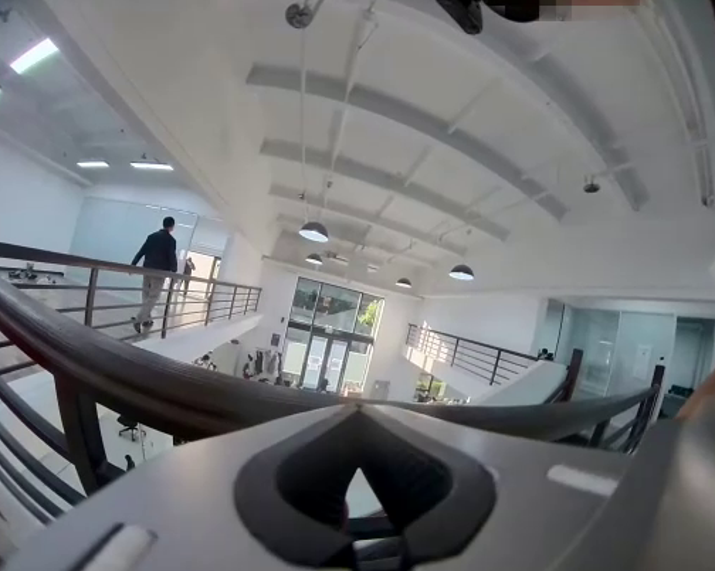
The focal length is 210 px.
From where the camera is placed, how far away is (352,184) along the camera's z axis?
4.119m

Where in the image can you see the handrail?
[163, 383]

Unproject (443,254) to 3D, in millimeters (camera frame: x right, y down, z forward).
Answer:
(2461, -928, 5974)

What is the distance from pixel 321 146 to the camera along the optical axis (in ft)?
10.880

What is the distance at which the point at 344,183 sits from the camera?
4.125 meters

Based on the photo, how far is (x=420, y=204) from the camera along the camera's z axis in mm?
4019

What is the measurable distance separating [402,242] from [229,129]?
15.869ft

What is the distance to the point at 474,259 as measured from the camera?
5071 mm

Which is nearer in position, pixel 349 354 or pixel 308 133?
pixel 308 133

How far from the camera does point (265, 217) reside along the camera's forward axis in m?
5.190

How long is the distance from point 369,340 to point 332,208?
4505mm

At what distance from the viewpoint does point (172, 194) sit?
3.913 metres

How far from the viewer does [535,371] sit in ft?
7.772

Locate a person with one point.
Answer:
[159, 250]

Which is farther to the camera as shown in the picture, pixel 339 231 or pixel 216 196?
pixel 339 231

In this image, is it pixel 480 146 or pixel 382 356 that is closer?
pixel 480 146

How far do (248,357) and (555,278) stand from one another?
27.026 ft

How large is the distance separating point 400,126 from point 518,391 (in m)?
3.710

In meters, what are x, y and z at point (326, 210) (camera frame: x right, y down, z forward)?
(-0.696, -1.740, 4.853)
